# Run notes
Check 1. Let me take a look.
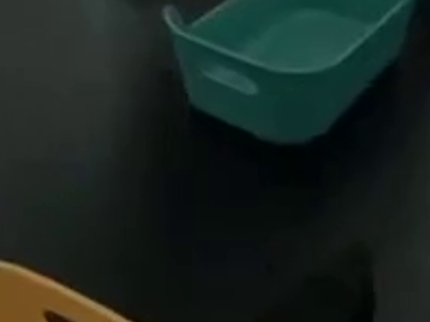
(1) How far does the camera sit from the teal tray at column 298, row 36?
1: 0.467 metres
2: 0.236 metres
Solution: 1
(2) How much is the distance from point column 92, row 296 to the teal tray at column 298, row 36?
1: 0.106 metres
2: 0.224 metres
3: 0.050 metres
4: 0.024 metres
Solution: 2
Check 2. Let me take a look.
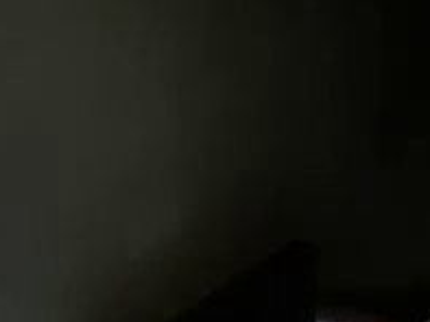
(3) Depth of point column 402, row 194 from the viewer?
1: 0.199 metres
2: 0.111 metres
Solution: 2
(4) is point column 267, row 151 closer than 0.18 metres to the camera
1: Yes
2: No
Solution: 1
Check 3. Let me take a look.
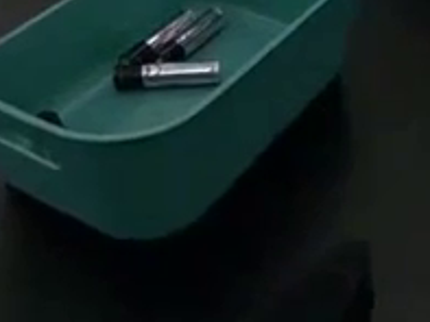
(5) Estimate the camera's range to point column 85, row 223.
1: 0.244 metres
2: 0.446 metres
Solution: 1
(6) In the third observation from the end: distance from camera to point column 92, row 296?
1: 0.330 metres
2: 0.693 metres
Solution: 1
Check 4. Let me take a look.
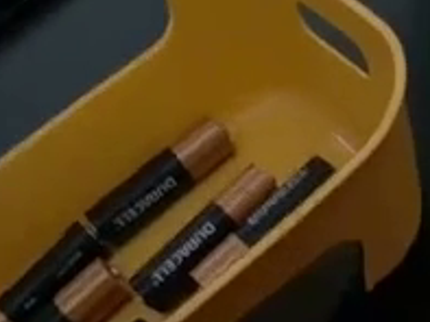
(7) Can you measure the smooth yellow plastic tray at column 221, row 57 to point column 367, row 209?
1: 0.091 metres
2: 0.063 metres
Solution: 1
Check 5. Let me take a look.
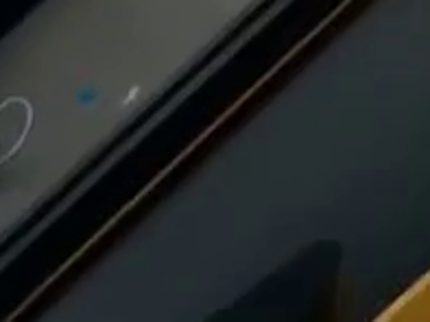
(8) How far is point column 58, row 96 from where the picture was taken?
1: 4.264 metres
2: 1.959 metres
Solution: 2
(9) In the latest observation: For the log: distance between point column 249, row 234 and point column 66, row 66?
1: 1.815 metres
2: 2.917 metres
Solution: 1
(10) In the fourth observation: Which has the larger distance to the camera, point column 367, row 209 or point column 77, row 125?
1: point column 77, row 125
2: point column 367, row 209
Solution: 1
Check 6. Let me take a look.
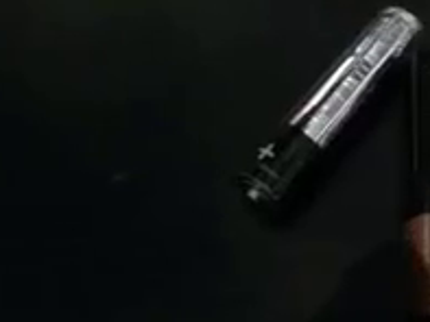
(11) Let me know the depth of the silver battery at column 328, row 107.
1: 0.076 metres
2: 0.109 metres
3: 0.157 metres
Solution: 2
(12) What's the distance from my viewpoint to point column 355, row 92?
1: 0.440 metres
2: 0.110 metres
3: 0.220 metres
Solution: 2
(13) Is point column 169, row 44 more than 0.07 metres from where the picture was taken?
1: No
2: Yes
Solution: 2
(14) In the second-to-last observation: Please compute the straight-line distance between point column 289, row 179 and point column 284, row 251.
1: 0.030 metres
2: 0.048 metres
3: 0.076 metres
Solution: 1
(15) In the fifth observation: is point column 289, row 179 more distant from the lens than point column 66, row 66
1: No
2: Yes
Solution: 1
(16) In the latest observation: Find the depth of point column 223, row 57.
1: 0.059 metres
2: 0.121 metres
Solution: 2
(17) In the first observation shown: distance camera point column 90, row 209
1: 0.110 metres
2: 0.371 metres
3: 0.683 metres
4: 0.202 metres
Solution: 2
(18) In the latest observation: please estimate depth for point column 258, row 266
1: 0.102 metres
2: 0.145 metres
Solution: 1
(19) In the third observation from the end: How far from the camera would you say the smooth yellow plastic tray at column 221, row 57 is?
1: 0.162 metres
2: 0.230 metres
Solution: 2
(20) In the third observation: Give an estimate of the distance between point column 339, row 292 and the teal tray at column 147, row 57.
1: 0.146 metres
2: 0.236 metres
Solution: 2
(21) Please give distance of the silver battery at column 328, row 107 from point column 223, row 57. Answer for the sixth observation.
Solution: 0.022 metres
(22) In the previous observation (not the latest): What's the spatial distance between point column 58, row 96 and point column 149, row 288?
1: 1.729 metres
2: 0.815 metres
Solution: 1
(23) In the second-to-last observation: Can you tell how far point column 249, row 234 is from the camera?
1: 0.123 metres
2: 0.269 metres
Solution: 2
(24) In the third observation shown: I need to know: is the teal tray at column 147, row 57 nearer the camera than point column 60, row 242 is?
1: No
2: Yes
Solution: 1
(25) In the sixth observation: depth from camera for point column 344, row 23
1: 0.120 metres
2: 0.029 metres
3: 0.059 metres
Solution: 1
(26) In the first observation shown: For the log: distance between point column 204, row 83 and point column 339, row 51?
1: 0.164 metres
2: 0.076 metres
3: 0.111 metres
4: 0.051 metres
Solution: 3
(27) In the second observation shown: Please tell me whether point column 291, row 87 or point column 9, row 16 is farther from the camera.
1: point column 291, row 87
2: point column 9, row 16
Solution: 2
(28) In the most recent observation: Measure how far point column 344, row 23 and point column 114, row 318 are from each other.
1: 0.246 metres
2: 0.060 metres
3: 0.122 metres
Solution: 2
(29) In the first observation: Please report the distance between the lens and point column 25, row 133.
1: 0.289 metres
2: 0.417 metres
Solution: 2
